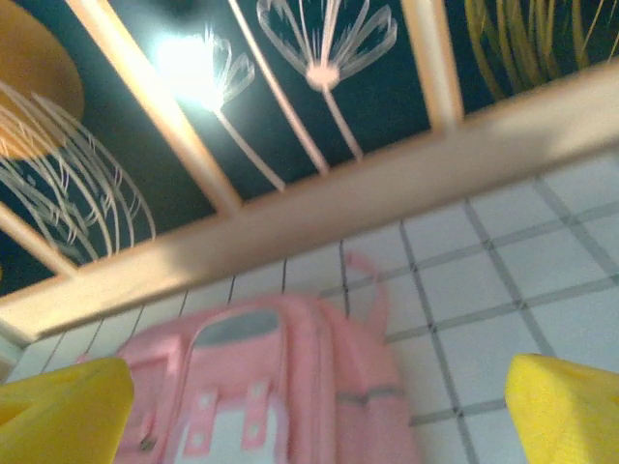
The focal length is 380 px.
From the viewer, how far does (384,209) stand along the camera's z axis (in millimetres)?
617

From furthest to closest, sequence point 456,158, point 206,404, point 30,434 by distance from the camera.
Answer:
point 456,158 > point 206,404 > point 30,434

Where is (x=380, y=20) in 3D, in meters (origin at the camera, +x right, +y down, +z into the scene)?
(0.085, -0.255, 0.449)

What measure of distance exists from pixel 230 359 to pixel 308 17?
0.393 metres

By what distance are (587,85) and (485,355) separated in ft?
1.265

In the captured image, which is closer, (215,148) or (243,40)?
(243,40)

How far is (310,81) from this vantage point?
1.618 ft

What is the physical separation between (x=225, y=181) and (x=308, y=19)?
253 millimetres

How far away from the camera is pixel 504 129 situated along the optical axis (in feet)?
1.759

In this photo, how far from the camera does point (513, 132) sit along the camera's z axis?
0.539 m

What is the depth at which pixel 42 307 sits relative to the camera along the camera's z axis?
760 mm

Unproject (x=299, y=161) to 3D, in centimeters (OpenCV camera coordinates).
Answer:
(-1.5, -11.0, 56.6)

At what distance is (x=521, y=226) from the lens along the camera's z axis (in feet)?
1.641

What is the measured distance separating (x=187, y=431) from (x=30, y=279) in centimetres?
56.5

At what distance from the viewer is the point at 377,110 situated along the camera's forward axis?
0.519m

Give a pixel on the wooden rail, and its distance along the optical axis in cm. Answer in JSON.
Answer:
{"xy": [387, 184], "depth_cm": 58.8}

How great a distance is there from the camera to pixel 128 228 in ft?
2.103
